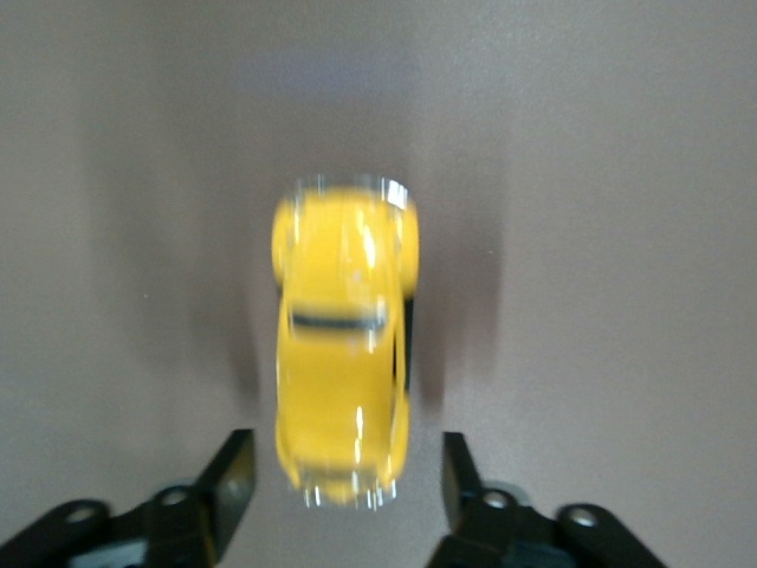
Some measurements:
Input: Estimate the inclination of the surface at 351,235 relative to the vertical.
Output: 74°
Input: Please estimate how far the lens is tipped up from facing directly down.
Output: 10°
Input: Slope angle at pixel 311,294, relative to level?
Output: 14°
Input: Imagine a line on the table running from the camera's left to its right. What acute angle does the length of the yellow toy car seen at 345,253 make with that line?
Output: 90°
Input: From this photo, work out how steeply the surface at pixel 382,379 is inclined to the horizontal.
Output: 28°
